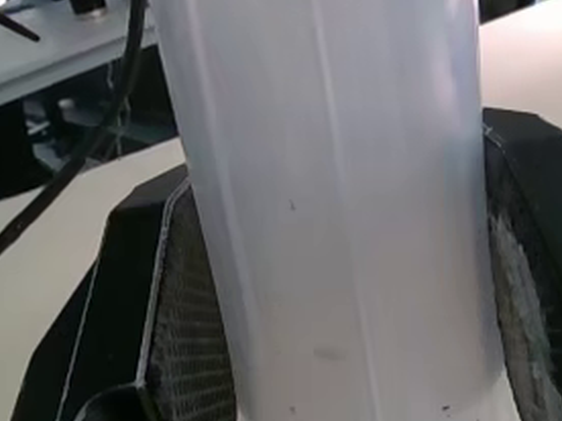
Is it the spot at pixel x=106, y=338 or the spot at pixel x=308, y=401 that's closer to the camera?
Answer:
The spot at pixel x=106, y=338
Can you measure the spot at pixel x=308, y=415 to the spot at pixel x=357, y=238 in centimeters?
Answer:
~2.2 cm
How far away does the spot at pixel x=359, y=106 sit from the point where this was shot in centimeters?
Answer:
~7.4 cm
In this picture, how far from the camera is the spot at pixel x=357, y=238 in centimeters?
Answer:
~7.9 cm
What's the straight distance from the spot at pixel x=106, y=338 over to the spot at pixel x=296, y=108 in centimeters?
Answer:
~2.6 cm
